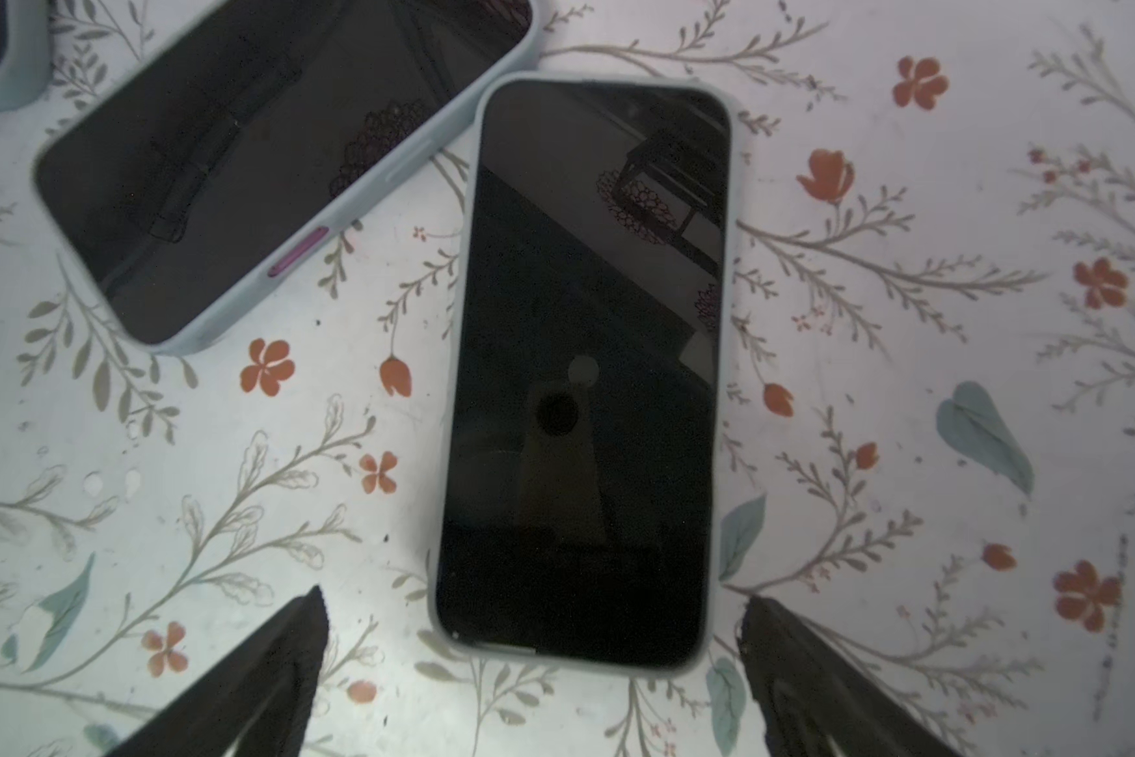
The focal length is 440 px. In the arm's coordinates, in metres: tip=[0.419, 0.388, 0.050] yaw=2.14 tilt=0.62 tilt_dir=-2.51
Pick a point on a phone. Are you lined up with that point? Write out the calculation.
Phone: pixel (577, 536)
Spot straight below the gripper: (535, 591)
Gap right in the picture ≈ 0.011 m
Gap up in the picture ≈ 0.013 m
Picture right, in the arm's axes = (cos(yaw), sin(yaw)) = (cos(2.14), sin(2.14)) = (-0.539, 0.842)
Picture up, in the arm's axes = (-sin(yaw), cos(yaw)) = (-0.842, -0.539)
Move = gap right * picture right + gap up * picture up = 0.011 * (-0.539, 0.842) + 0.013 * (-0.842, -0.539) = (-0.017, 0.002) m
New position = tip + move = (0.419, 0.388) + (-0.017, 0.002) = (0.402, 0.390) m
Length of the move = sqrt((-0.017)^2 + 0.002^2) = 0.017 m
Lined up (within 0.02 m)? 0.017 < 0.02, so yes
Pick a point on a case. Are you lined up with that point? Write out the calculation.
Case: pixel (724, 99)
Spot straight below the gripper: (535, 591)
Gap right in the picture ≈ 0.055 m
Gap up in the picture ≈ 0.126 m
Picture right, in the arm's axes = (cos(yaw), sin(yaw)) = (cos(2.14), sin(2.14)) = (-0.539, 0.842)
Picture up, in the arm's axes = (-sin(yaw), cos(yaw)) = (-0.842, -0.539)
Move = gap right * picture right + gap up * picture up = 0.055 * (-0.539, 0.842) + 0.126 * (-0.842, -0.539) = (-0.136, -0.022) m
New position = tip + move = (0.419, 0.388) + (-0.136, -0.022) = (0.283, 0.366) m
Length of the move = sqrt((-0.136)^2 + (-0.022)^2) = 0.138 m
Lined up (within 0.02 m)? 0.138 >= 0.02, so no
